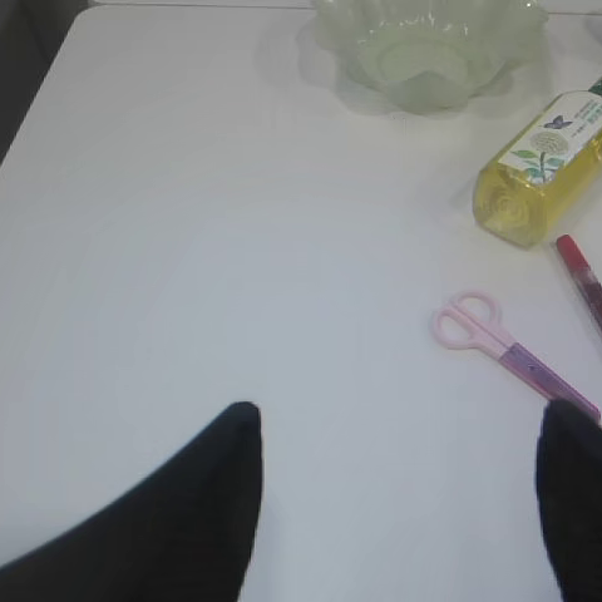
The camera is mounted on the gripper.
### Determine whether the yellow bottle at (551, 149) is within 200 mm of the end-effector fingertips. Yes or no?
no

